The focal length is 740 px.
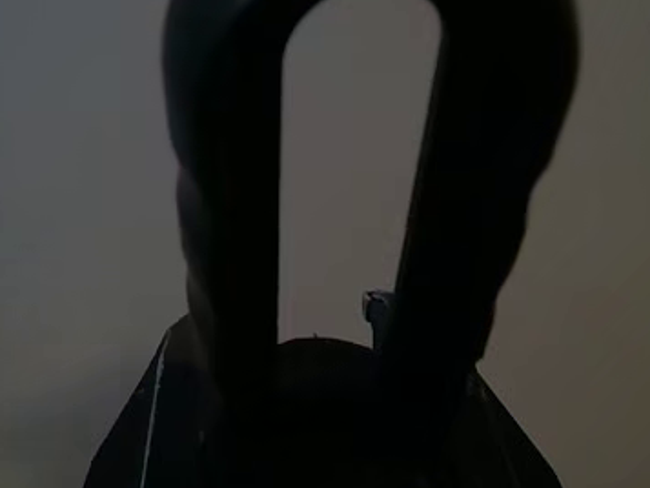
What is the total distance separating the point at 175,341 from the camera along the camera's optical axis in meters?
0.09

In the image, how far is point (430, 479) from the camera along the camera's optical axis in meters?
0.08

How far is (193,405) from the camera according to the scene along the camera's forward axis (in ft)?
0.26

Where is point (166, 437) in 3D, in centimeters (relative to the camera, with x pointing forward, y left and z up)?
(7.4, 1.6, -1.9)

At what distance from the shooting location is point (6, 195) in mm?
270

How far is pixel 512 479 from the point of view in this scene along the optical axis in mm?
76

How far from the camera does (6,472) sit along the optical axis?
380 millimetres

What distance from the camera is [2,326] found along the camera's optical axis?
0.31m

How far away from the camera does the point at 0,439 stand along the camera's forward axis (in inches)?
14.27

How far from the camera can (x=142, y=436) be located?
0.245 feet
